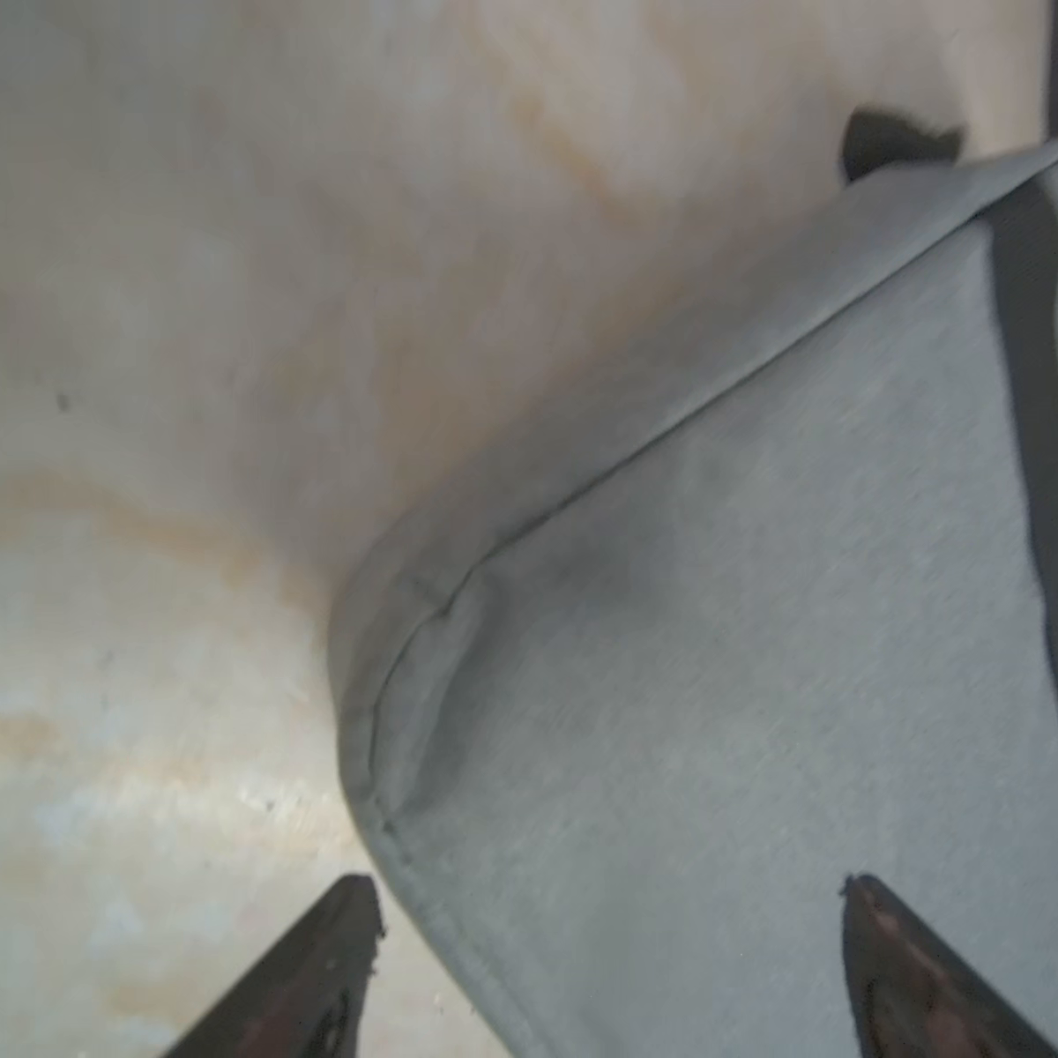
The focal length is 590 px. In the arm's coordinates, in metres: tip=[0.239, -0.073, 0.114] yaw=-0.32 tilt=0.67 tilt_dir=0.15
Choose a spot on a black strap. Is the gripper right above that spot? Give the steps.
Black strap: pixel (1026, 251)
Going straight down, the gripper lands at: (395, 678)
Error right in the picture ≈ 0.150 m
Error up in the picture ≈ 0.109 m
Picture right, in the arm's axes = (cos(yaw), sin(yaw)) = (cos(-0.32), sin(-0.32)) = (0.949, -0.315)
Picture up, in the arm's axes = (-sin(yaw), cos(yaw)) = (0.315, 0.949)
Move = error right · picture right + error up · picture up = 0.150 · (0.949, -0.315) + 0.109 · (0.315, 0.949) = (0.177, 0.056) m
Goal = tip + move = (0.239, -0.073) + (0.177, 0.056) = (0.416, -0.017) m
Distance to move = √(0.177² + 0.056²) = 0.186 m
Lined up (within 0.02 m)? 0.186 ≥ 0.02, so no
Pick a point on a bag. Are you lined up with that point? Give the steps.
Bag: pixel (792, 626)
Going straight down, the gripper lands at: (395, 678)
Error right in the picture ≈ 0.072 m
Error up in the picture ≈ 0.022 m
Picture right, in the arm's axes = (cos(yaw), sin(yaw)) = (cos(-0.32), sin(-0.32)) = (0.949, -0.315)
Picture up, in the arm's axes = (-sin(yaw), cos(yaw)) = (0.315, 0.949)
Move = error right · picture right + error up · picture up = 0.072 · (0.949, -0.315) + 0.022 · (0.315, 0.949) = (0.075, -0.002) m
Goal = tip + move = (0.239, -0.073) + (0.075, -0.002) = (0.314, -0.075) m
Distance to move = √(0.075² + (-0.002)²) = 0.075 m
Lined up (within 0.02 m)? 0.075 ≥ 0.02, so no
